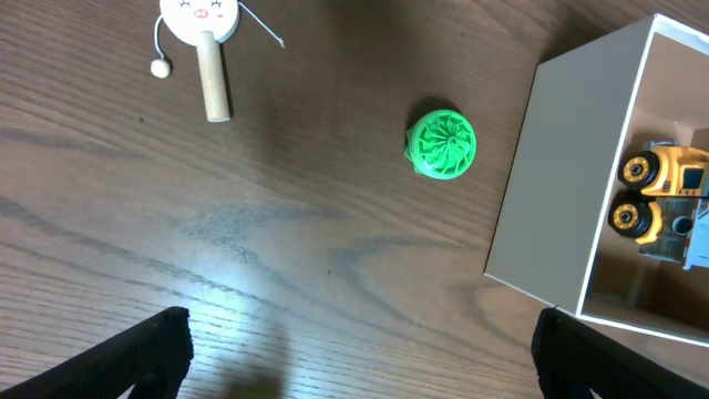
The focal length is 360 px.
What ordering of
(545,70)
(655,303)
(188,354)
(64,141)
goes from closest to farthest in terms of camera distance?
(188,354) → (64,141) → (545,70) → (655,303)

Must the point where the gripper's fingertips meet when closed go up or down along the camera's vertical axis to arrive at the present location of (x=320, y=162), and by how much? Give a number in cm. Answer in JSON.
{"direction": "up", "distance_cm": 6.3}

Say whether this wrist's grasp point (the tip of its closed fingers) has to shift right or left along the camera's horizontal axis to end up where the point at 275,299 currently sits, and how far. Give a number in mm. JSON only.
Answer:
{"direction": "left", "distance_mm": 61}

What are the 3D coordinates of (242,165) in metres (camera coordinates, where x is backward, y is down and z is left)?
(-0.262, -0.025, 0.084)

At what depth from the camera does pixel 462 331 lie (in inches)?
12.05

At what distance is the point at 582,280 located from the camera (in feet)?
0.68

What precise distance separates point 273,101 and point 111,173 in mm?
121

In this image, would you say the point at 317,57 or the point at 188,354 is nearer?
the point at 188,354

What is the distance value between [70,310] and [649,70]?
44.7cm

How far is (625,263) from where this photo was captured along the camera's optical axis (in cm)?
33.4

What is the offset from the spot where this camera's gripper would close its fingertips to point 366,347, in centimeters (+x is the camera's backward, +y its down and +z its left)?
(-19.4, 8.5, -0.8)

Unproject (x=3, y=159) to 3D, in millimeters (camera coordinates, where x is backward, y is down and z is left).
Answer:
(-231, -27, 229)

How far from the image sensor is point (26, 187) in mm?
234

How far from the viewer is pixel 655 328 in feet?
0.79

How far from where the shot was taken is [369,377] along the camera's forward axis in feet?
0.96

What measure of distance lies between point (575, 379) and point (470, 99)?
258 millimetres

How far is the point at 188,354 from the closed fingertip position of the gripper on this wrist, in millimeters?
46

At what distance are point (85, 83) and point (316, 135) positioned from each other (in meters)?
0.16

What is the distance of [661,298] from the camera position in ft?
1.09

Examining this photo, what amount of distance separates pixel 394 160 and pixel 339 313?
0.13 metres

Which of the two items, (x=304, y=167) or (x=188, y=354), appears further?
(x=304, y=167)

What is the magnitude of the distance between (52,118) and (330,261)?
0.21 meters

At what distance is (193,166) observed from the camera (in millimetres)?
255

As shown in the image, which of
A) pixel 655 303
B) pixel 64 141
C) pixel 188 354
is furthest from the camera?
pixel 655 303

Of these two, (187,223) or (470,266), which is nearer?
(187,223)

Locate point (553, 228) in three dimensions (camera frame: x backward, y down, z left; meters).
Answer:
(-0.240, 0.019, -0.131)

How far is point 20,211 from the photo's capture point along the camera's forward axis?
0.770 ft
